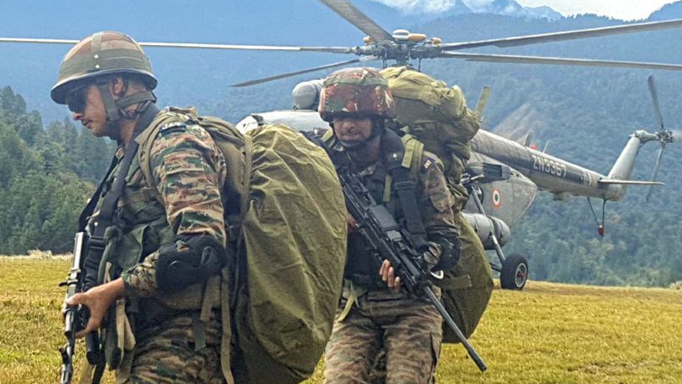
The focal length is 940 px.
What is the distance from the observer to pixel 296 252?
13.4 feet

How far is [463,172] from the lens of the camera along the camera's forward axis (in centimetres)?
691

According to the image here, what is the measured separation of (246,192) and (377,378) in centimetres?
199

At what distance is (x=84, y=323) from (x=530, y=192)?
664 inches

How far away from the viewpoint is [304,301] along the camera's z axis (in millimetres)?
4052

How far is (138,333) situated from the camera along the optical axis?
12.8ft

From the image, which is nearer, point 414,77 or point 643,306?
point 414,77

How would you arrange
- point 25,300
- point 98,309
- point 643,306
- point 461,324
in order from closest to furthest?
1. point 98,309
2. point 461,324
3. point 25,300
4. point 643,306

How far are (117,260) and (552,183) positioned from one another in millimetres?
18681

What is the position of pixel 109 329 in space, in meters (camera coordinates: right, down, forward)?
(-0.93, 0.55, 3.80)

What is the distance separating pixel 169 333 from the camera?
3.85 m

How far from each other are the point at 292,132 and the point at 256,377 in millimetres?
1181

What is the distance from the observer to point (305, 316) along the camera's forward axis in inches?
159

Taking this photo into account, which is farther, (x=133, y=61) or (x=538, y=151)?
(x=538, y=151)

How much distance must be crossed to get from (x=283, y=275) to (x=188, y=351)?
511 millimetres

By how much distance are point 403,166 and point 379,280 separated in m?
0.73

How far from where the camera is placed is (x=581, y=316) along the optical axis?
16.1 meters

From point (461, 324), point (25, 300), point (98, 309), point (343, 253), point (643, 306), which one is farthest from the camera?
point (643, 306)

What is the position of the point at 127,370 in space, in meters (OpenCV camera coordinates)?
(-0.85, 0.71, 3.78)

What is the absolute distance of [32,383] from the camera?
8.19m

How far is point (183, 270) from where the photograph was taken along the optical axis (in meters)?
3.66

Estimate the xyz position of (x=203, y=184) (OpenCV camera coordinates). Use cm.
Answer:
(-56, -3, 380)

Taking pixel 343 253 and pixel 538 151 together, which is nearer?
pixel 343 253
